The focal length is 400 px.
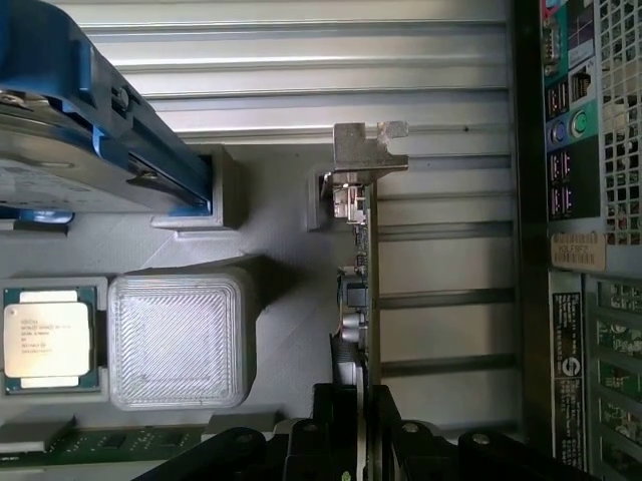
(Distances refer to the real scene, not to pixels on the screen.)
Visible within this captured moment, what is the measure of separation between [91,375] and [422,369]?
0.183 m

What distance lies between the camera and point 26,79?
6.5cm

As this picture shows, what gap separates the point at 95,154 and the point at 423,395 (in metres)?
0.210

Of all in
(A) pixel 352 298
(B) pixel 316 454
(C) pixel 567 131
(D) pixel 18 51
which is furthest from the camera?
(C) pixel 567 131

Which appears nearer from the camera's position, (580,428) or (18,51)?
(18,51)

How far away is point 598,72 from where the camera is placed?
0.178 metres

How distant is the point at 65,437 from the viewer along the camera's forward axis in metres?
0.206

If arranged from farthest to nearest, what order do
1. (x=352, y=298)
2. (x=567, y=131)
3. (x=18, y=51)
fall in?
(x=567, y=131), (x=352, y=298), (x=18, y=51)

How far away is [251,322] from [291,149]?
0.507 feet

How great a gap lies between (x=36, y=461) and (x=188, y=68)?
0.218 meters

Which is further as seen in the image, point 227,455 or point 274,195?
point 274,195

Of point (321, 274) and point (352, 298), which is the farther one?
point (321, 274)

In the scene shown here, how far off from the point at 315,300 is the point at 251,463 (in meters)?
0.140

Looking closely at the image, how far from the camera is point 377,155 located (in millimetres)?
112

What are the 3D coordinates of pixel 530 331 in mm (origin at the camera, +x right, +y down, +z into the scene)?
(117, 48, 218)

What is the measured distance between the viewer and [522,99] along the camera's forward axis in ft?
0.712

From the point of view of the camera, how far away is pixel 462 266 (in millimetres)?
234

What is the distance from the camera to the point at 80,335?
0.664 feet

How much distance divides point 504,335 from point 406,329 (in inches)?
2.33

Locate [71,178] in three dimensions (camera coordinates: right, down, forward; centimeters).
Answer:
(-8.1, -2.2, 12.7)

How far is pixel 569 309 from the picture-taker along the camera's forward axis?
0.216 meters

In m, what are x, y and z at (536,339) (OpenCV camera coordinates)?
(0.120, 0.052, 0.218)

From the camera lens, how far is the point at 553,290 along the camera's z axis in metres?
0.217
